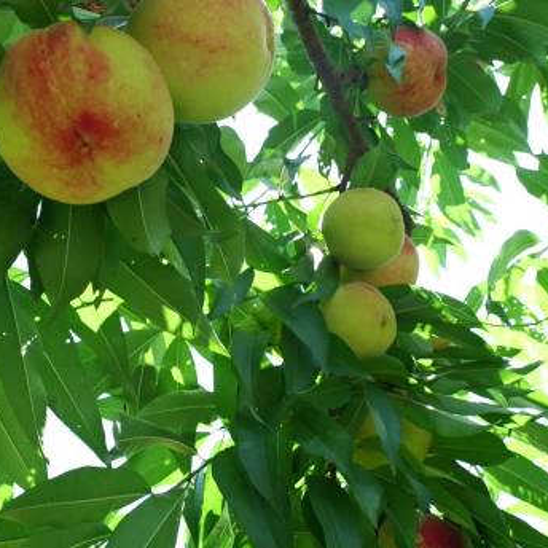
closer to camera (the peach located at (80,112) vs the thin twig located at (290,198)) - The peach.
true width of the thin twig located at (290,198) - 0.3cm.
the thin twig located at (290,198) / the peach located at (80,112) distance - 25.3cm.
